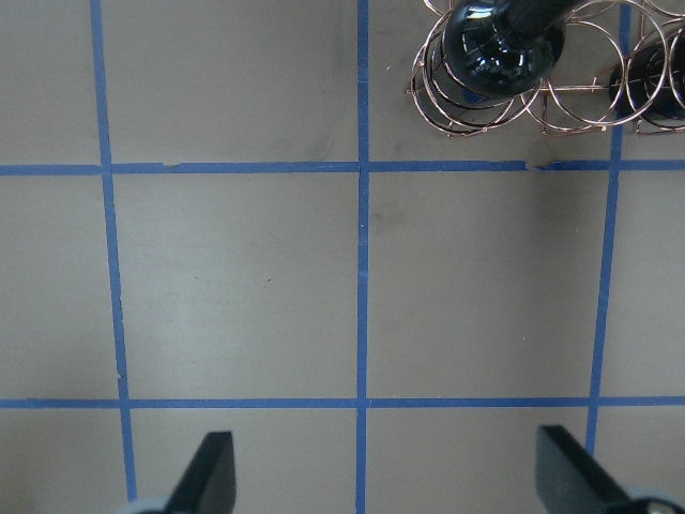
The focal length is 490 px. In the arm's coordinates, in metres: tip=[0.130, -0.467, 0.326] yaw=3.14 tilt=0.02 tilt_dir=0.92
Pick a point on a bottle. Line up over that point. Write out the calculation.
Bottle: pixel (503, 45)
Going straight down, the gripper lands at: (363, 278)
Offset right in the picture ~ 0.078 m
Offset up in the picture ~ 0.162 m
Picture right, in the arm's axes = (cos(yaw), sin(yaw)) = (cos(3.14), sin(3.14)) = (-1.000, 0.002)
Picture up, in the arm's axes = (-sin(yaw), cos(yaw)) = (-0.002, -1.000)
Move = offset right * picture right + offset up * picture up = 0.078 * (-1.000, 0.002) + 0.162 * (-0.002, -1.000) = (-0.078, -0.162) m
Target = tip + move = (0.130, -0.467) + (-0.078, -0.162) = (0.052, -0.629) m
Distance to move = sqrt((-0.078)**2 + (-0.162)**2) = 0.180 m
Lined up before moving (within 0.02 m)? 0.180 >= 0.02, so no
